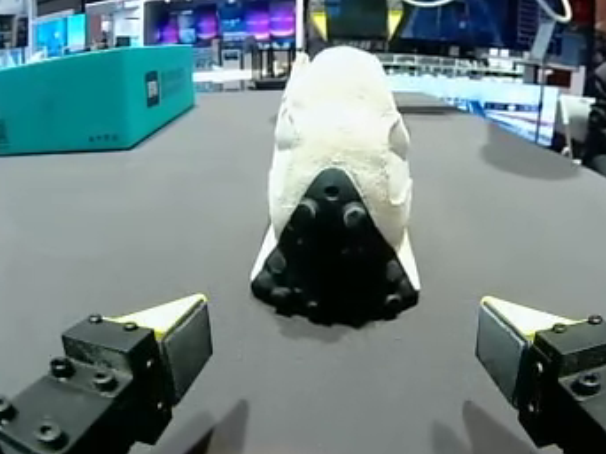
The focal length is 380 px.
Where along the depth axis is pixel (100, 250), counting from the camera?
24.4 centimeters from the camera.

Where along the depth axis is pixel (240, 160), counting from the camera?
43.0 centimeters from the camera.

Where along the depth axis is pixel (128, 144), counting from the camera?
47.7 centimeters from the camera.

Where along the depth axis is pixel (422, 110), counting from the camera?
73.0 centimeters from the camera.

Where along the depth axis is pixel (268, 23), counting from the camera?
565.6 centimeters from the camera.

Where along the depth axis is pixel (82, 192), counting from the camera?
34.3 centimeters from the camera.

